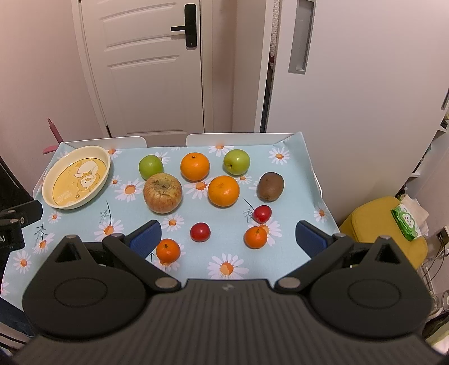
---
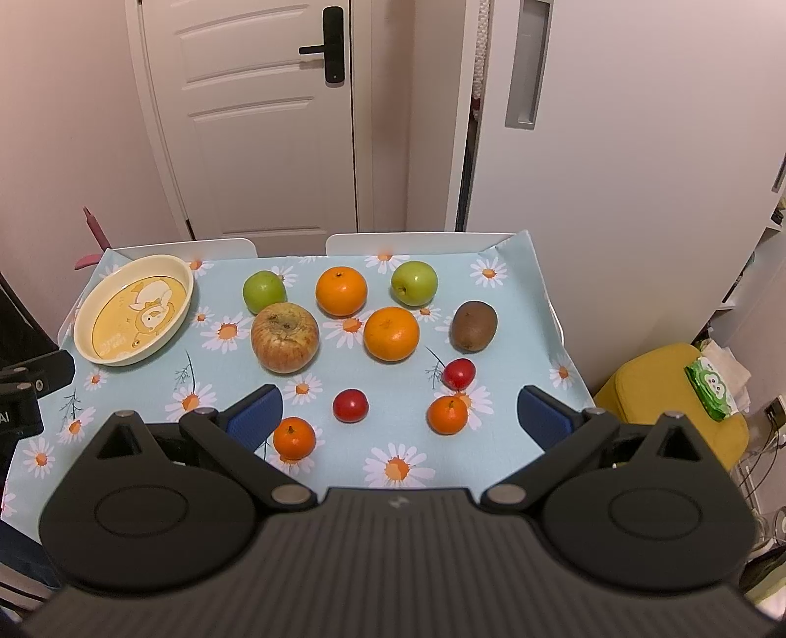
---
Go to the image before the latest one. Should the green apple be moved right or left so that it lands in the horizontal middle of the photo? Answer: Right
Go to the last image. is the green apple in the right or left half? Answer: Left
